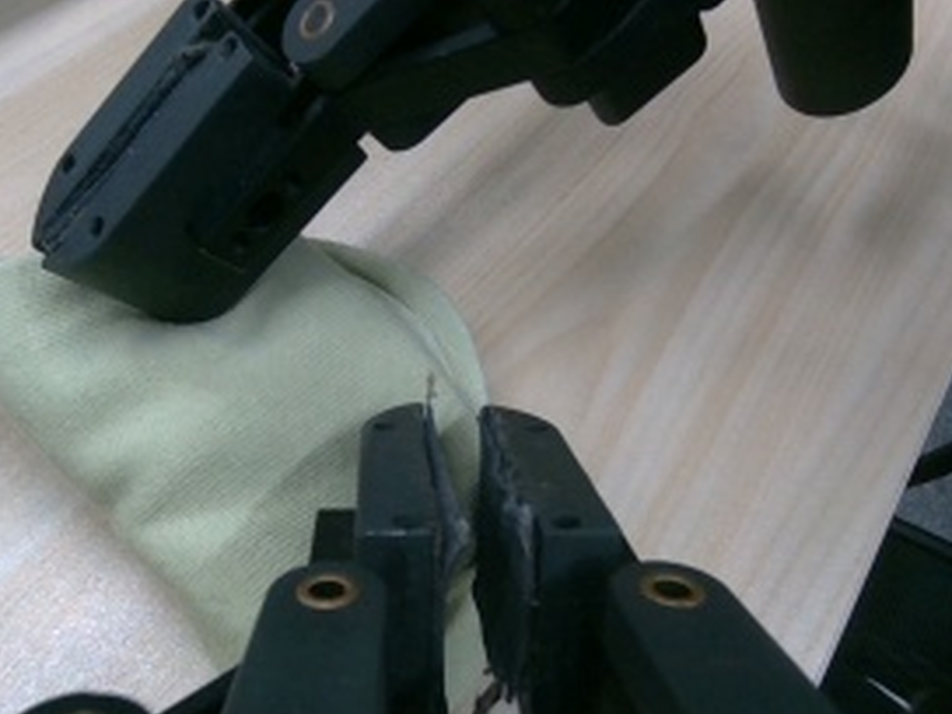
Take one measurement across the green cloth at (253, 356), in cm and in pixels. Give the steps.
Real size ≈ 5.4 cm
Edge pixels: (92, 492), (374, 256)
Apparent size = √((374 - 92)² + (492 - 256)²) = 368 px
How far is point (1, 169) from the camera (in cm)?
15.2
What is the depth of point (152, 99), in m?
0.094
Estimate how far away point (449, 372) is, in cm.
11.0
